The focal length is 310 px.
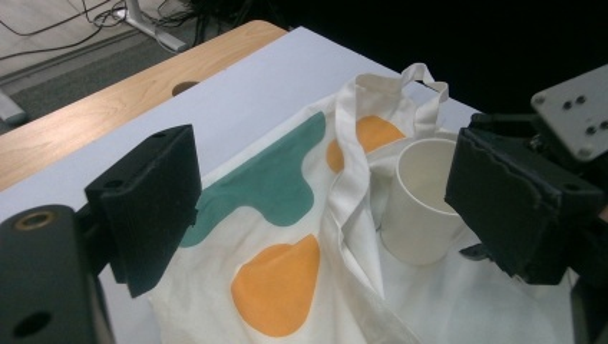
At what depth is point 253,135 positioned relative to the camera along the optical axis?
1.229 feet

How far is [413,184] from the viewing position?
28.3 cm

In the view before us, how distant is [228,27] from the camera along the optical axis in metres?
1.82

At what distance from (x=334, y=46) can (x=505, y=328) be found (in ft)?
1.51

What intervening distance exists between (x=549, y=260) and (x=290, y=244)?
0.23 meters

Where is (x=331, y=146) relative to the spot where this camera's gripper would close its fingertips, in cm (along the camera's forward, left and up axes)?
(25.1, -2.7, 2.5)

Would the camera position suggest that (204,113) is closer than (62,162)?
No

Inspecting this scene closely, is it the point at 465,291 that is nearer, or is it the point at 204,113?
the point at 465,291

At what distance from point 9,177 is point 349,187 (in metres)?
0.35

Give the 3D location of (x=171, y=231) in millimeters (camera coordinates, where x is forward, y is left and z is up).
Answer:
(84, 36, -16)

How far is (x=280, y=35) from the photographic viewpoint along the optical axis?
0.58 metres

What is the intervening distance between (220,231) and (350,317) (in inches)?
4.86

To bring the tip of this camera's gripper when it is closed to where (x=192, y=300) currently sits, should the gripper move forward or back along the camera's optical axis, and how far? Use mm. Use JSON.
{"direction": "forward", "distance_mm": 101}

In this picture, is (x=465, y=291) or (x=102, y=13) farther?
(x=102, y=13)

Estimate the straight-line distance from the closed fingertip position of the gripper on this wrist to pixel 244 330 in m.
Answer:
0.17

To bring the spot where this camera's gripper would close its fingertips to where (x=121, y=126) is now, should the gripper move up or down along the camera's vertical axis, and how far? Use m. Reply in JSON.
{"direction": "up", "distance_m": 0.048}

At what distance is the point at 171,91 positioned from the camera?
43.8cm

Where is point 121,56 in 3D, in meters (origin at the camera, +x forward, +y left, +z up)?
(1.498, 0.887, 0.562)

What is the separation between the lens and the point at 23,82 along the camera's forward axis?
129.1cm

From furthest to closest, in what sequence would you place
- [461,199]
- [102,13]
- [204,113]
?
[102,13], [204,113], [461,199]

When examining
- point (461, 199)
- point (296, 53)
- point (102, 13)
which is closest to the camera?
point (461, 199)

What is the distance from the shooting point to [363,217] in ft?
0.82

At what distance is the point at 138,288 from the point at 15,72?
5.889ft

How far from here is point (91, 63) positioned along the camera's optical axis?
4.704 ft

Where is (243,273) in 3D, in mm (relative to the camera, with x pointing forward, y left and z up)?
(261, 51, -85)

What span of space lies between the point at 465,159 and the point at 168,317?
0.634 ft

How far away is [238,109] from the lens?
402mm
